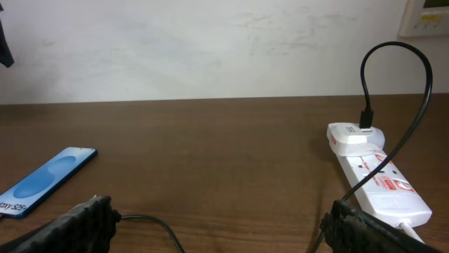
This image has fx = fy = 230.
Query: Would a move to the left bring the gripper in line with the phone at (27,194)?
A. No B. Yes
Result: B
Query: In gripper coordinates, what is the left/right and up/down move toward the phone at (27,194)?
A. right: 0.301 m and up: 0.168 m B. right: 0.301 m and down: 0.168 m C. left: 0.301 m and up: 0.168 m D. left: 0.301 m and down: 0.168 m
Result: D
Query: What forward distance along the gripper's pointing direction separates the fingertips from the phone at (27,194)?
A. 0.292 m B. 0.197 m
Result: B
